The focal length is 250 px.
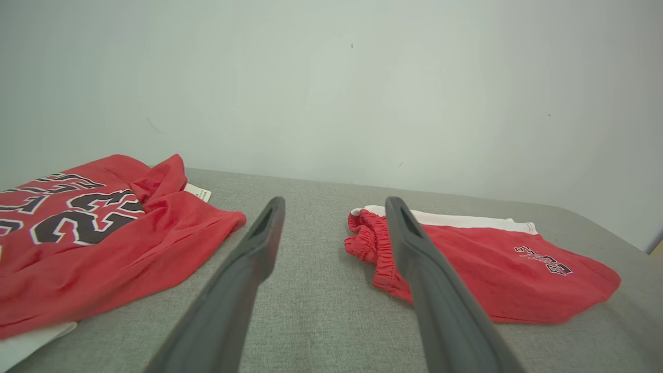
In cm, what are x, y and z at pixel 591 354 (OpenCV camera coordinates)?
(23.2, 15.8, 21.0)

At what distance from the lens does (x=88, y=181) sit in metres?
0.269

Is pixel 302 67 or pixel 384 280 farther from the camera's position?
pixel 302 67

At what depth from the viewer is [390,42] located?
51.6cm

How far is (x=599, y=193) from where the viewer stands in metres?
0.759

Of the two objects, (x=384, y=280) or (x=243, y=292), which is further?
(x=384, y=280)

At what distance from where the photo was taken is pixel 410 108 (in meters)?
0.574

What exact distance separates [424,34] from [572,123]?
1.590ft

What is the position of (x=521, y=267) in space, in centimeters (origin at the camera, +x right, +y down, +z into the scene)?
(18.9, 8.8, 24.6)

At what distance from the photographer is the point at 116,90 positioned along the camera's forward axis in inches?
18.90

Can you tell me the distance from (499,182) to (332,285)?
25.76 inches

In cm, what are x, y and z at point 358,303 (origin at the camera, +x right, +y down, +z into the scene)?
(2.3, 10.6, 21.4)

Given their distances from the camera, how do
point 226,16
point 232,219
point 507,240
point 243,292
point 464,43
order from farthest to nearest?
point 464,43, point 226,16, point 507,240, point 232,219, point 243,292

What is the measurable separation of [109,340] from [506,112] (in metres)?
0.777

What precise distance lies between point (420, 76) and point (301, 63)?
258mm

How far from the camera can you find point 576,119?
2.113ft

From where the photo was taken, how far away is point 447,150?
629 mm

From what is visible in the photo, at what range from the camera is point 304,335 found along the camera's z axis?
7.23 inches

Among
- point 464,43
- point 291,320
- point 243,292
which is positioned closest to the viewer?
point 243,292

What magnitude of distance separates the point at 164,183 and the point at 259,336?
0.200 meters

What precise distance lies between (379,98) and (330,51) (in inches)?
5.54

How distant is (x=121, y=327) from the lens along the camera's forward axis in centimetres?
16.6

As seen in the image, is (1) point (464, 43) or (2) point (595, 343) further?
(1) point (464, 43)
